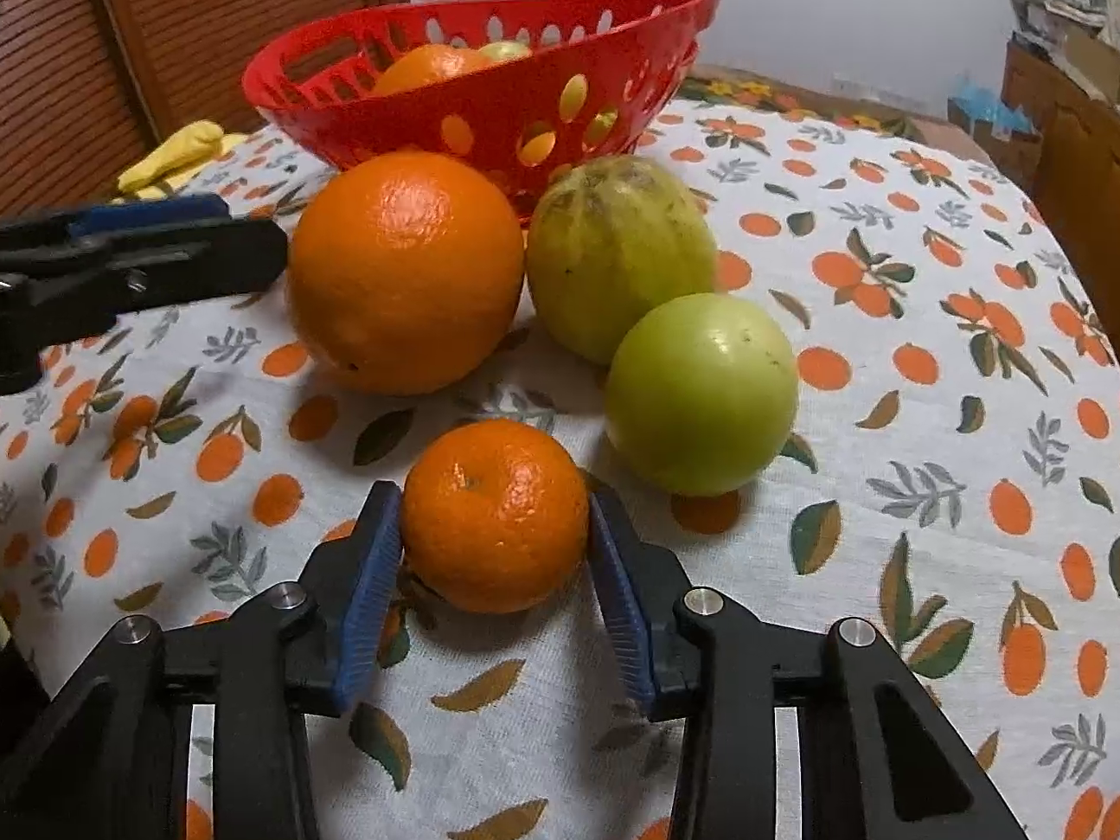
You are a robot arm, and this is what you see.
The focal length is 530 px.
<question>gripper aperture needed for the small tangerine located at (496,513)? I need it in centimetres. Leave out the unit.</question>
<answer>4.1</answer>
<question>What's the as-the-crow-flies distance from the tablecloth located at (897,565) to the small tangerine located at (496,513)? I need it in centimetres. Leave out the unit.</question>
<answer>11.3</answer>
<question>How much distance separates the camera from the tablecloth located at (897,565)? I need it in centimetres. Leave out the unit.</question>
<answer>10.7</answer>
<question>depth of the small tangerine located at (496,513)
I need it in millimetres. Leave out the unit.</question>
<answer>105</answer>
